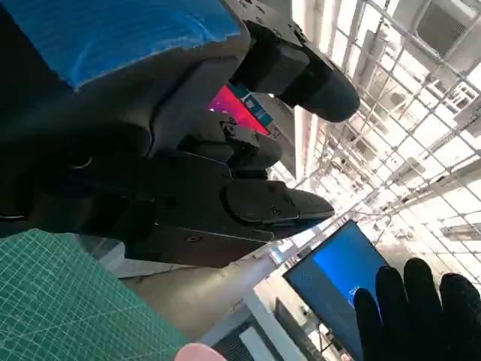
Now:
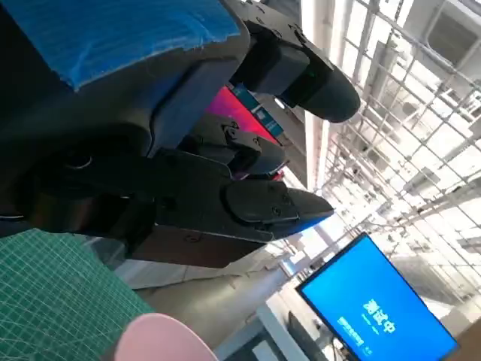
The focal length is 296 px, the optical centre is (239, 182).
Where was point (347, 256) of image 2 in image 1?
[333, 244]
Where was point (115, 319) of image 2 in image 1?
[96, 306]
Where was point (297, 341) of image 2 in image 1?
[284, 327]
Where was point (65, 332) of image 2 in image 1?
[41, 320]
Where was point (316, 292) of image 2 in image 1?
[303, 279]
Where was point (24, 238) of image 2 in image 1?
hidden
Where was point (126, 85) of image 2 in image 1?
on the gripper
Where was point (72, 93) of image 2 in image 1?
on the gripper
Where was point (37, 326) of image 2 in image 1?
[9, 314]
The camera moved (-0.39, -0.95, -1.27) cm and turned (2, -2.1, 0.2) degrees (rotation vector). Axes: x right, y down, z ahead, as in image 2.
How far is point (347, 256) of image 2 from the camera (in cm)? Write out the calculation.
In image 1: (333, 244)
Lens distortion: small
Without the rotation = (333, 244) rotated by (-2, 2.1, -0.2) degrees = (346, 255)
Parallax in x = 346 − 347 = -1 px, too small to triangulate
Depth ≈ 107.0 cm
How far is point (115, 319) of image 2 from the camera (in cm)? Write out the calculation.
In image 1: (96, 306)
Lens distortion: small
Without the rotation = (96, 306) rotated by (-2, 2.1, -0.2) degrees = (108, 317)
Parallax in x = 108 − 115 = -7 px, too small to triangulate
Depth ≈ 37.8 cm
